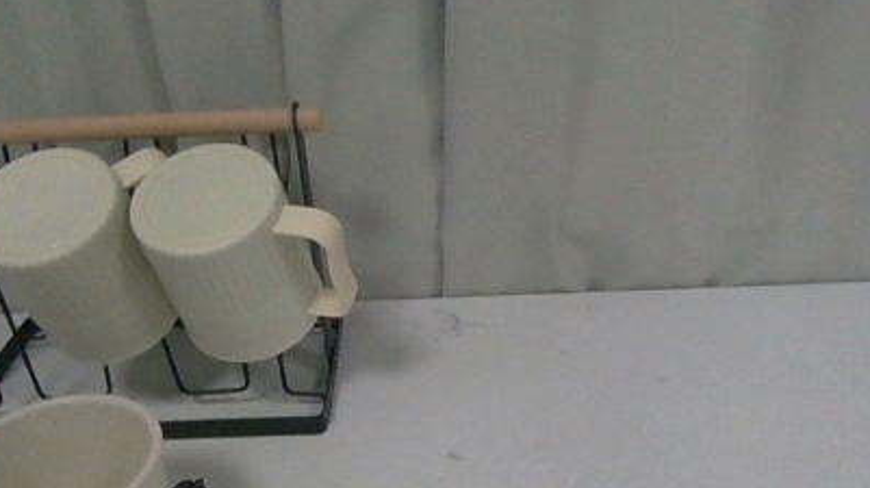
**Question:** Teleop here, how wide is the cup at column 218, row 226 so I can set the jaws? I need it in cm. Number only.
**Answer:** 8

